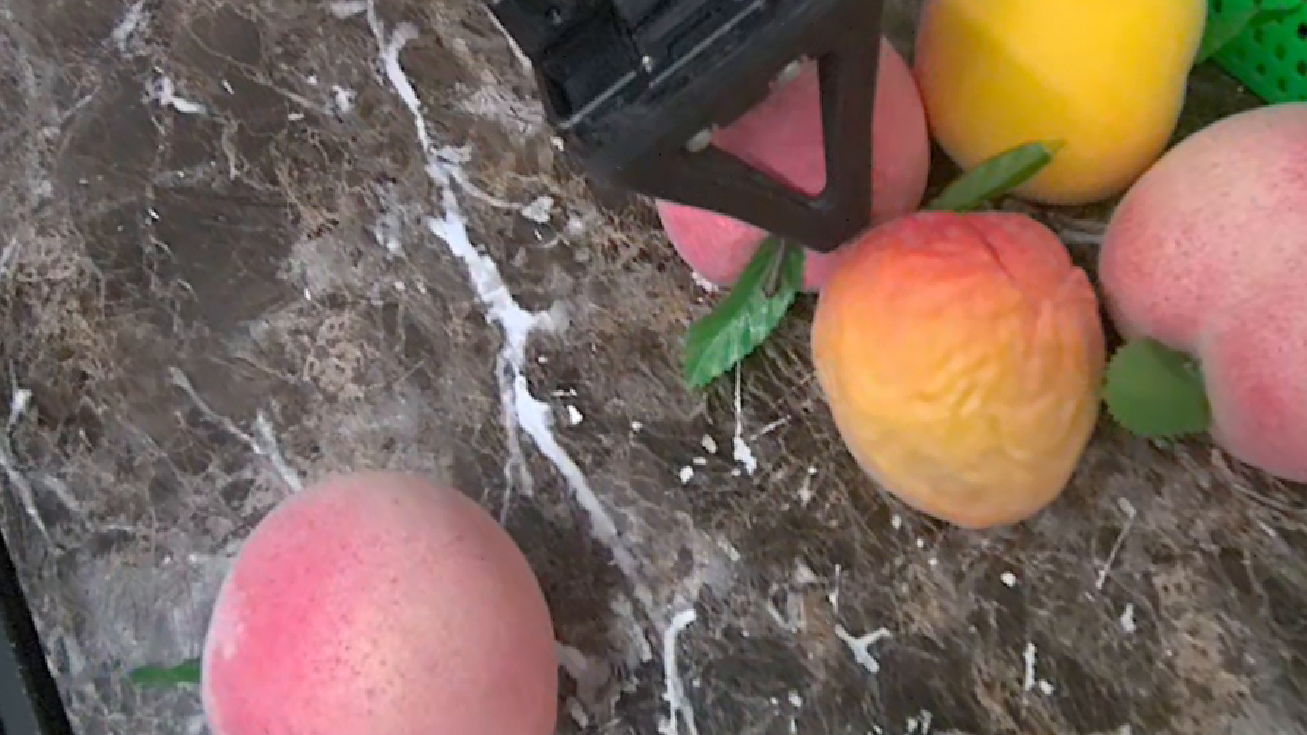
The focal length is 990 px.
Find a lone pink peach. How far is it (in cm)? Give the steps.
Pixel: (382, 650)
Endpoints: (203, 653), (557, 653)
Size in the image = 557 - 203 = 354 px
Physical size ≈ 7.5 cm
Depth = focal length * physical size / size in the image = 990 * 7.5 / 354 = 21.0 cm
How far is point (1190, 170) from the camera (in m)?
0.225
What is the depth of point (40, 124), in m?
0.377
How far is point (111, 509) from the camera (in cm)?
30.4
